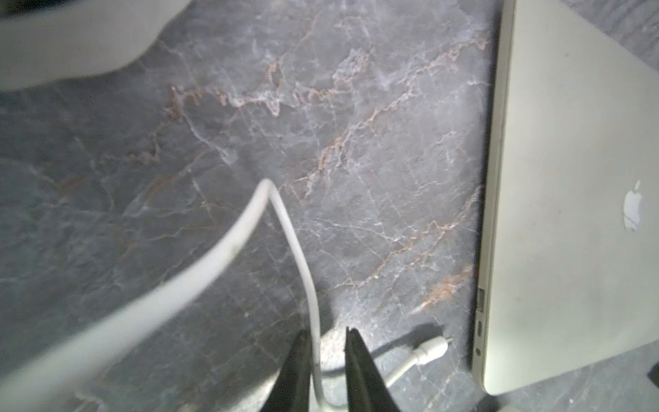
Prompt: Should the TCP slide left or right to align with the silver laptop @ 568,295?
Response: Right.

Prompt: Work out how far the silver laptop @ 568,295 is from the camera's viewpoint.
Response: ~15.0 centimetres.

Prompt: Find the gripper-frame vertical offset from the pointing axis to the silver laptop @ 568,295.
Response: Down 2.7 centimetres.

